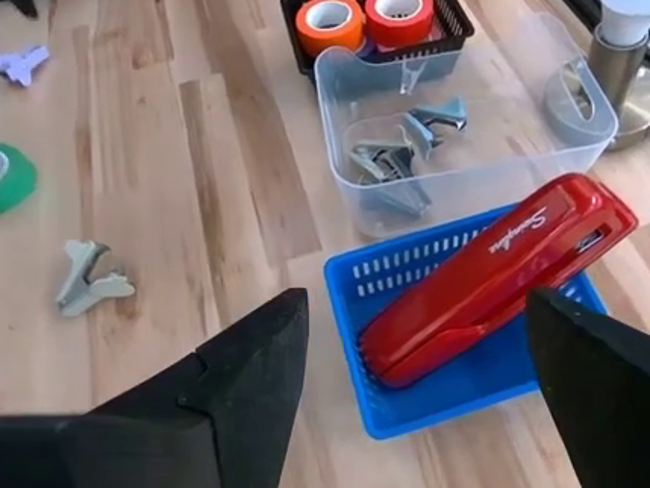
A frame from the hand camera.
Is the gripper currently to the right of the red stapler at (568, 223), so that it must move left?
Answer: nope
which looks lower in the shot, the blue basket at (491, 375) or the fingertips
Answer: the blue basket at (491, 375)
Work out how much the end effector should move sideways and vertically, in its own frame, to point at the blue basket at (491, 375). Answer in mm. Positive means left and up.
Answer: [-63, -153]
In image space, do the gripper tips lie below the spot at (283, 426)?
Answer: nope
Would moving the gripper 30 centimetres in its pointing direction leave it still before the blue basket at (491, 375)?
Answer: nope
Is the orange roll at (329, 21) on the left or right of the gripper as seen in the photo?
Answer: left
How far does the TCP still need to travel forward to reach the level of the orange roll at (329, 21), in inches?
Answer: 16.1
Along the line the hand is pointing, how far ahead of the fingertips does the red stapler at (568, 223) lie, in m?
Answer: 0.129
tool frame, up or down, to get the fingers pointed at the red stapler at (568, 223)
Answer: down
